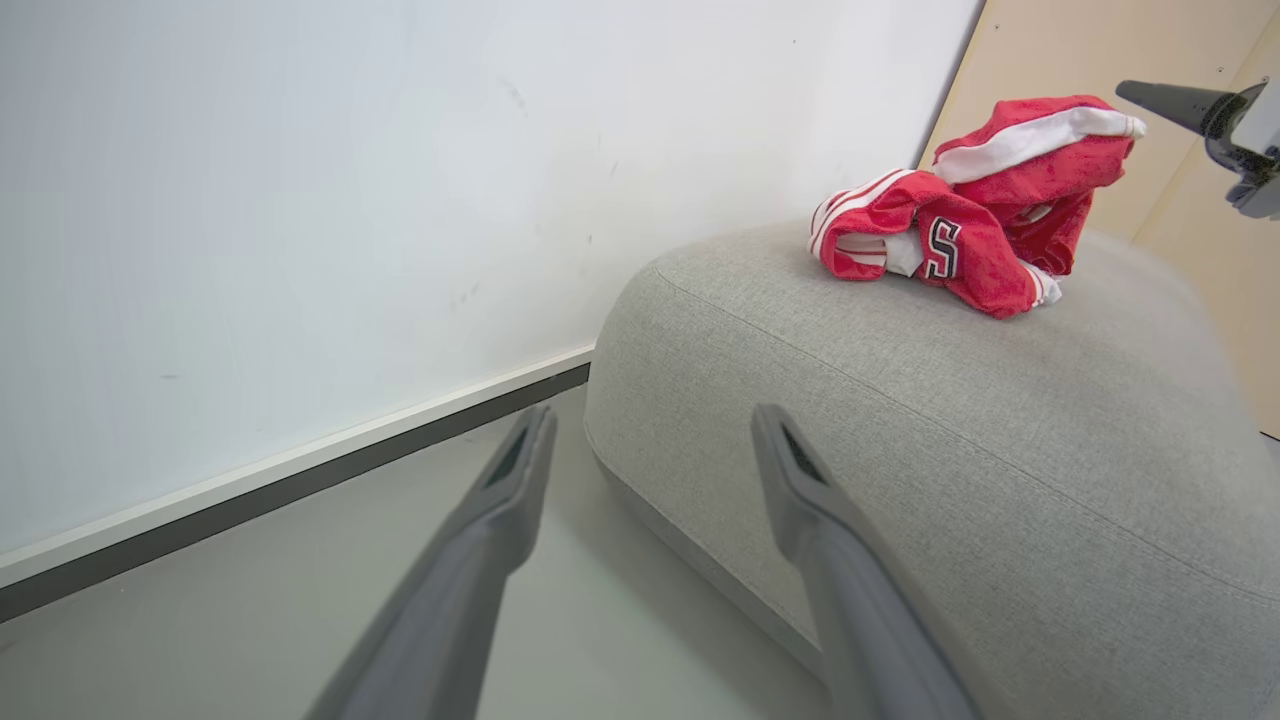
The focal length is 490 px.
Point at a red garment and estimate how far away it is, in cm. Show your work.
Position in the image: (971, 263)
Opposite edges: (818, 208), (1016, 258)
Size in pixels = sqrt((1016 - 818)^2 + (258 - 208)^2) = 204 px
Physical size ≈ 15.7 cm
Distance from the camera = focal length * physical size / size in pixels = 490 * 15.7 / 204 = 37.7 cm
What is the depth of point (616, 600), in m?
0.526
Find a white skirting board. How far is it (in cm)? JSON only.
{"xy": [157, 516], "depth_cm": 44.3}
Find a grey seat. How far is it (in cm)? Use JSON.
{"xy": [1037, 441], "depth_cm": 30.5}
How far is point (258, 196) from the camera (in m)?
0.397
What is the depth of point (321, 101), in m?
0.396
